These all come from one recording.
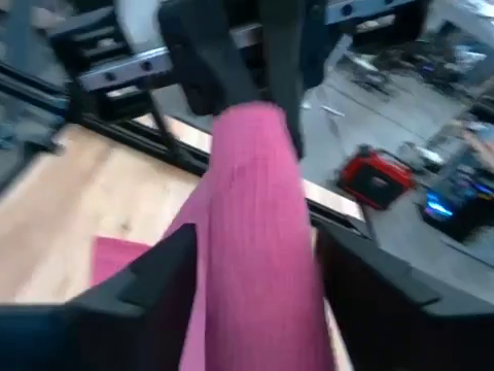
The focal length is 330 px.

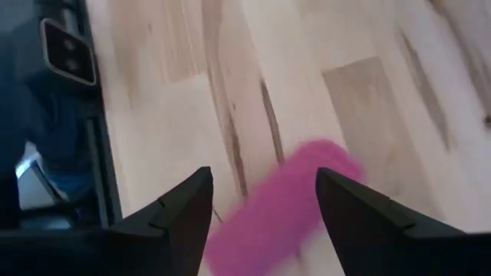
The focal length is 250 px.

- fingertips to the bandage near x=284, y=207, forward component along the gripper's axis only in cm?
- 5.3 cm
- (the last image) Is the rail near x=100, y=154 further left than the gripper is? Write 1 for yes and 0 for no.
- 1
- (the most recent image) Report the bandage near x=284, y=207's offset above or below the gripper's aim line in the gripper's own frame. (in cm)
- down 5.2 cm
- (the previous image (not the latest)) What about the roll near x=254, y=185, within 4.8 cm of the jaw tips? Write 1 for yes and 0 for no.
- 1
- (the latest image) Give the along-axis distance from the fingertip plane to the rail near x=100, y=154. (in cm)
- 10.2 cm
